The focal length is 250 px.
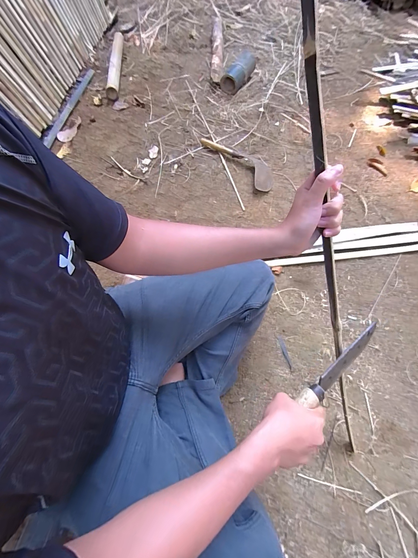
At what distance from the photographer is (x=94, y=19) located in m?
1.549

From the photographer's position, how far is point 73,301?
273 millimetres

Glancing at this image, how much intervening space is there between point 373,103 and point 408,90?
144 millimetres

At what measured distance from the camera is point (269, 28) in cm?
156.5

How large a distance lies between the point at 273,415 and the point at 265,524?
7.41 inches

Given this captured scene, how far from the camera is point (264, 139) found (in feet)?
3.816

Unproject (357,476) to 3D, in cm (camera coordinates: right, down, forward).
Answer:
(36.8, 49.0, 62.5)

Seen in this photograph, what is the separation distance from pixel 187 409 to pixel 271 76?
1.668 m

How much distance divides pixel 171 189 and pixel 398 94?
121.6 cm

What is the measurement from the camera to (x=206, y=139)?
3.727 feet

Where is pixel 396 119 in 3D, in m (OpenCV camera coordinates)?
(0.912, -0.775, 1.229)

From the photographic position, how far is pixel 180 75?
1.393 meters

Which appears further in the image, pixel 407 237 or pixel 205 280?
pixel 407 237

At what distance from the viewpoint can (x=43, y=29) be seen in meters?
1.195

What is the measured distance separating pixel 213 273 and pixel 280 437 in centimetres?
34.0

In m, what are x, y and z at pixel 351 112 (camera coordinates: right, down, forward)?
(0.725, -0.851, 1.288)

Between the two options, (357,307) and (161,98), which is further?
(161,98)

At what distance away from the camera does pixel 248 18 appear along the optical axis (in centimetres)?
168.0

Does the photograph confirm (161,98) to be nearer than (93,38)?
Yes

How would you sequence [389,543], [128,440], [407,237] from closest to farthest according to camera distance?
[128,440]
[389,543]
[407,237]

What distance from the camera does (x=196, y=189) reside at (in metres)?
1.028

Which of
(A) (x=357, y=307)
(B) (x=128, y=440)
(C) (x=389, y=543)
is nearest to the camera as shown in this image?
(B) (x=128, y=440)

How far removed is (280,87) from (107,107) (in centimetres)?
90.1
